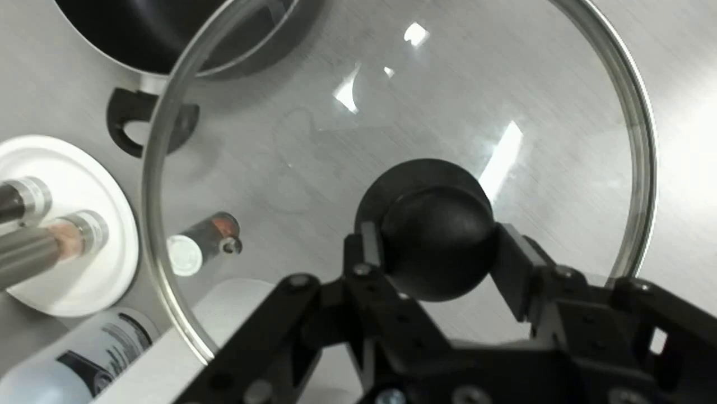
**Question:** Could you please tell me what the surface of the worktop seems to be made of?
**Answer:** Brushed metal

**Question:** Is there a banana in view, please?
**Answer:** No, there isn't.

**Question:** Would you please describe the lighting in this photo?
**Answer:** The scene is brightly lit, with shiny reflections and a washed-out area on the right.

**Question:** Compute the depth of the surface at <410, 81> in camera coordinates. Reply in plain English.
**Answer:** 0.418 meters.

